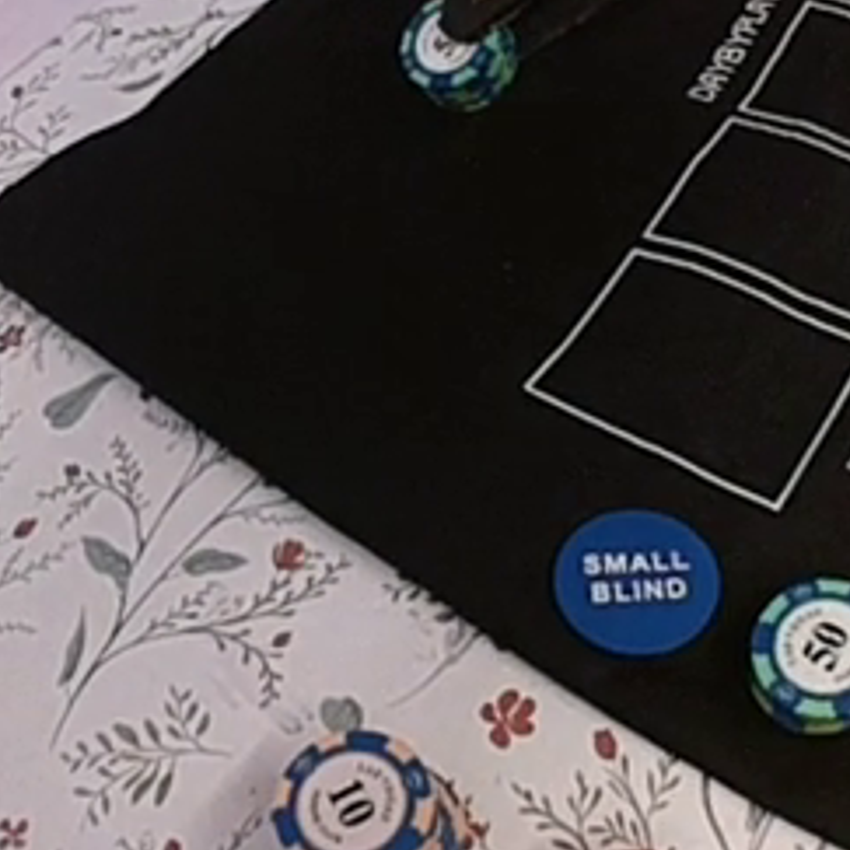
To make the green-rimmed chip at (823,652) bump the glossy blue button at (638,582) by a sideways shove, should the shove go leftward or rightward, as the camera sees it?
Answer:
leftward
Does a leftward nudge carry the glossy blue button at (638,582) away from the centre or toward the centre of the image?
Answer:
toward the centre
